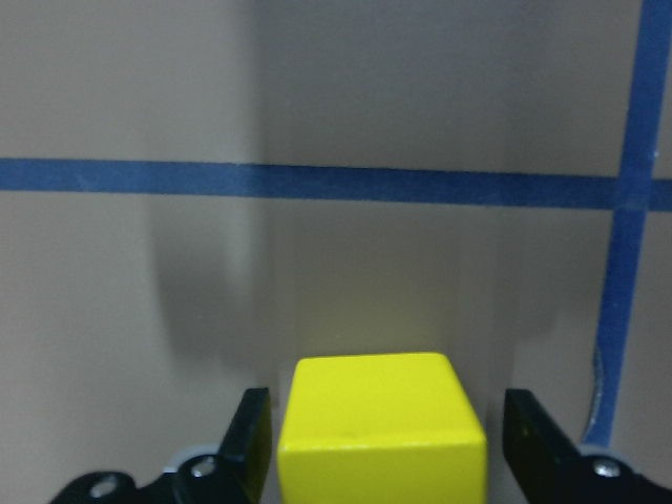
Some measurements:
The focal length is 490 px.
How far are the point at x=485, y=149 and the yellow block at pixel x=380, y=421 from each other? 8.7 centimeters.
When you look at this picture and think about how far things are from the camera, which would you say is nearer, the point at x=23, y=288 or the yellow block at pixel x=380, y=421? The yellow block at pixel x=380, y=421.
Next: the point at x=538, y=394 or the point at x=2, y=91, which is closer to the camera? The point at x=2, y=91.
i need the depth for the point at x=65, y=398 17.4 centimeters.
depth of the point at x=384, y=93 14.8 centimeters.
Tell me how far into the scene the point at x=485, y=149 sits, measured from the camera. 15.3 centimeters.
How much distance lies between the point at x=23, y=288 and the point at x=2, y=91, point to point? 6.3 centimeters.
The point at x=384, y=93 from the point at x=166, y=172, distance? 7.2 centimeters.
